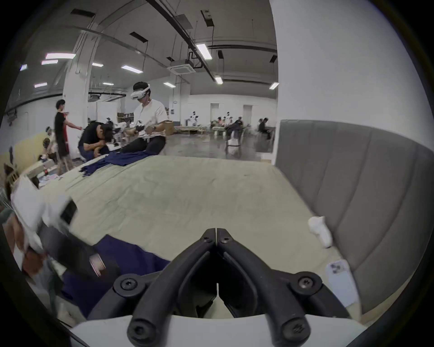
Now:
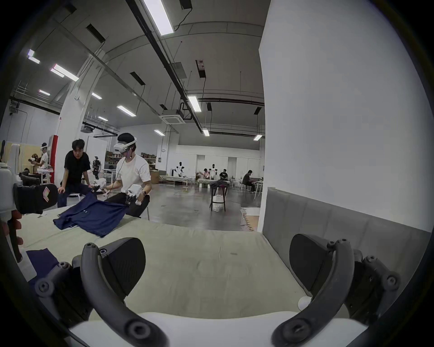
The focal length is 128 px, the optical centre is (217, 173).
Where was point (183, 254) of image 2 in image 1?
[198, 175]
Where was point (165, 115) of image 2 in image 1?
[173, 66]
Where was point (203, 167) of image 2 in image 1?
[217, 115]
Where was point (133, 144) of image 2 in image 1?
[149, 90]
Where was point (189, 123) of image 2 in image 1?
[200, 71]
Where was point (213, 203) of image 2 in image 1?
[229, 146]
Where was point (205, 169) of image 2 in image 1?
[219, 118]
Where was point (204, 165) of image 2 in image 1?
[218, 113]
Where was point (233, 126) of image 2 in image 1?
[247, 73]
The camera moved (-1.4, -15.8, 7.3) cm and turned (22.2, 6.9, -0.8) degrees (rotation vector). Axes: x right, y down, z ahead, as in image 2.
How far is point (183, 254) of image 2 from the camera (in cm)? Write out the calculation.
In image 1: (198, 175)
Lens distortion: too large to triangulate
Estimated depth ≈ 60.6 cm
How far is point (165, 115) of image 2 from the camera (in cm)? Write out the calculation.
In image 1: (173, 66)
Lens distortion: too large to triangulate
Estimated depth ≈ 509.8 cm
